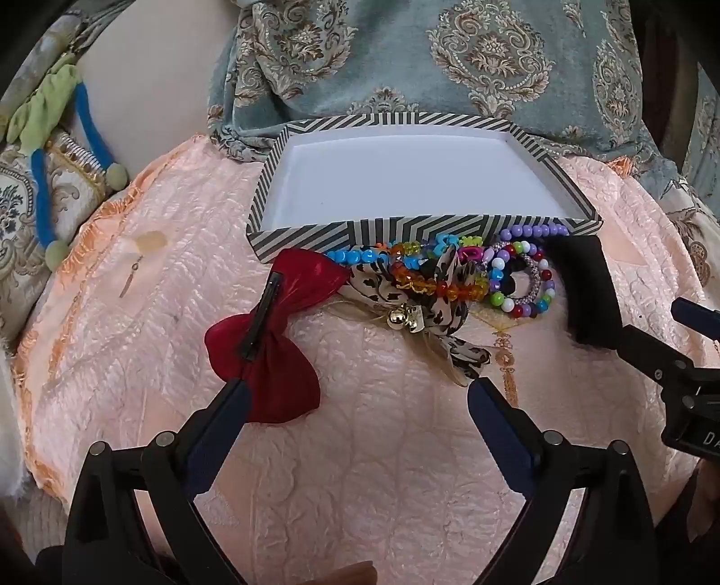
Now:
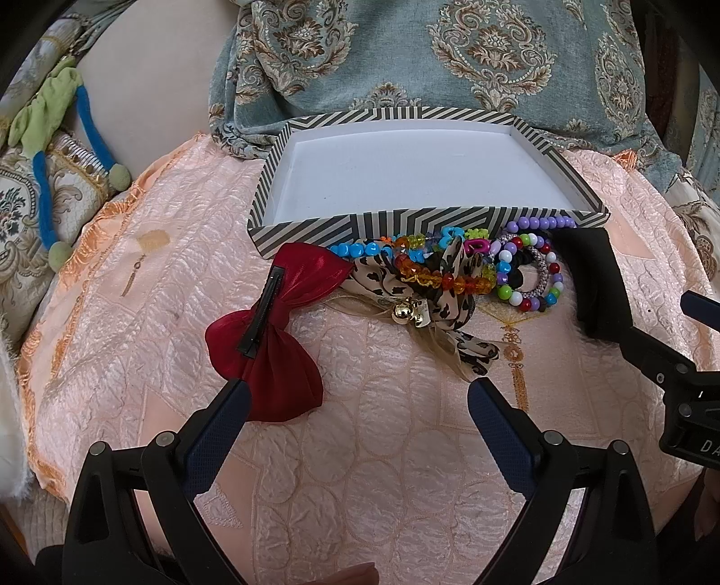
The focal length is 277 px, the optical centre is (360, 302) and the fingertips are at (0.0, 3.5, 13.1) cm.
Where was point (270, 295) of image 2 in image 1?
[269, 300]
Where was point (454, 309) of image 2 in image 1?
[447, 315]
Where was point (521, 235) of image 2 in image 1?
[514, 243]
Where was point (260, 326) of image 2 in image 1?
[259, 330]
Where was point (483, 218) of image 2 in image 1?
[477, 226]
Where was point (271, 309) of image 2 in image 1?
[270, 313]
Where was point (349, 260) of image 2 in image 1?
[346, 267]
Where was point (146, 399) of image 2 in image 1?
[145, 401]
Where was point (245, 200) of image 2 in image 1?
[243, 204]
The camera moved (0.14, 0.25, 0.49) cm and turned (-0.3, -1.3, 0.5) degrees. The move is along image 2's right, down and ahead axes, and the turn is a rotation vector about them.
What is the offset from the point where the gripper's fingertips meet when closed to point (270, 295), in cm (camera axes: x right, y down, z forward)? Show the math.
Same point in image 1: (269, 300)
Lens distortion: small
Corrected for the turn = (269, 300) rotated by (0.3, 1.3, -0.5) degrees = (276, 299)
Disparity in x = 276 - 270 = 6 px, too small to triangulate
Depth ≈ 15.1 cm
Right of the camera ≈ -5.1 cm
Down from the camera ≈ -0.4 cm
Offset = (right, down, depth) - fingertips = (-5.1, -0.4, 15.1) - (0.0, 3.5, 13.1) = (-5.1, -3.9, 2.0) cm
If I closed now, would that point be between the fingertips? no
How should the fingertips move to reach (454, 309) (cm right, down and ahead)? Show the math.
Same point in image 1: (447, 315)
Lens distortion: small
Corrected for the turn = (447, 315) rotated by (0.3, 1.3, -0.5) degrees = (454, 313)
Disparity in y = 313 - 309 = 4 px, too small to triangulate
Depth ≈ 15.0 cm
Right of the camera ≈ 5.3 cm
Down from the camera ≈ 0.4 cm
Offset = (right, down, depth) - fingertips = (5.3, 0.4, 15.0) - (0.0, 3.5, 13.1) = (5.3, -3.1, 1.9) cm
If I closed now, would that point be between the fingertips? no
